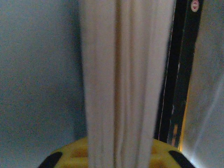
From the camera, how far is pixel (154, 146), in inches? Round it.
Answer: Close to 3 inches.
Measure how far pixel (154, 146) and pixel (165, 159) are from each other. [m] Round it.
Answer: Around 0.01 meters.
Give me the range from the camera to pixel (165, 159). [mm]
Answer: Roughly 57 millimeters from the viewpoint.
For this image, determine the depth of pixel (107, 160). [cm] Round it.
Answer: Estimated at 6 centimeters.
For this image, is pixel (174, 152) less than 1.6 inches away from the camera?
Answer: No.
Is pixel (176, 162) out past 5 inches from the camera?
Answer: No.
